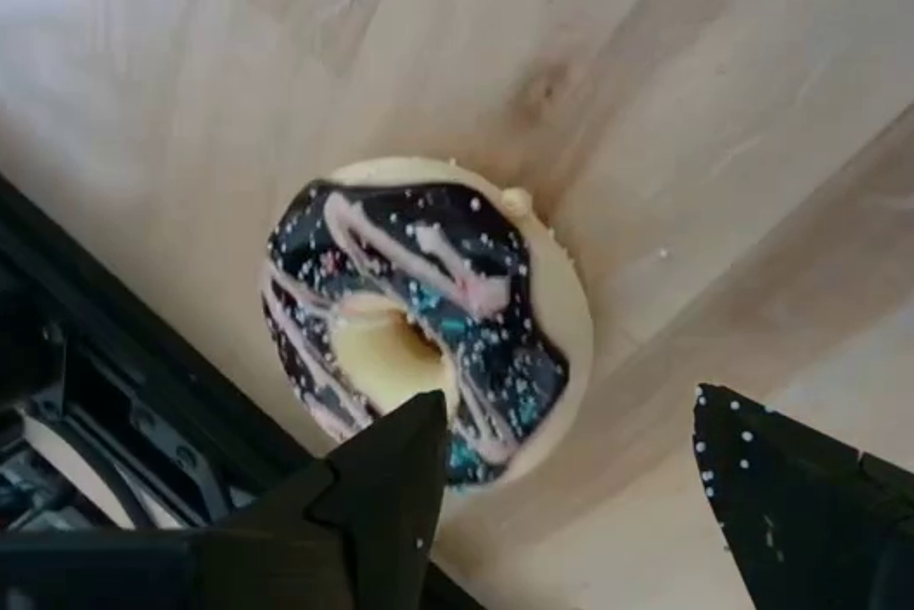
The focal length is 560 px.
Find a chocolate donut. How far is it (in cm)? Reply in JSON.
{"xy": [411, 260], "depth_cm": 11.5}
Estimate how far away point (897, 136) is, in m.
0.100
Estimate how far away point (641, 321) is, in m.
0.136
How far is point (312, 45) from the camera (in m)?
0.141
